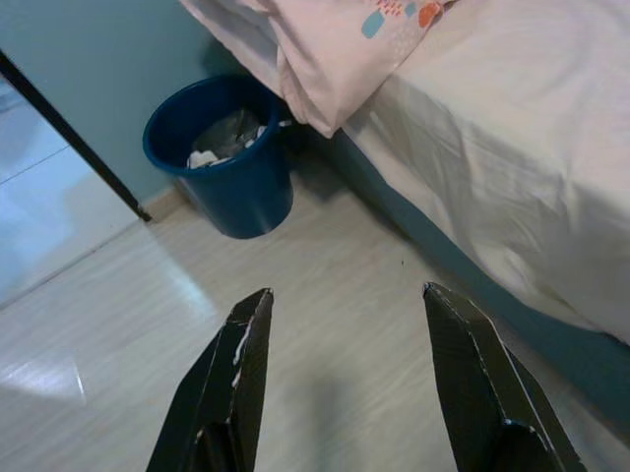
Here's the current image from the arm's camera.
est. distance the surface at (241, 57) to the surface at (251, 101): 246 mm
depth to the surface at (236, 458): 75 mm
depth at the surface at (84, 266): 1031 mm
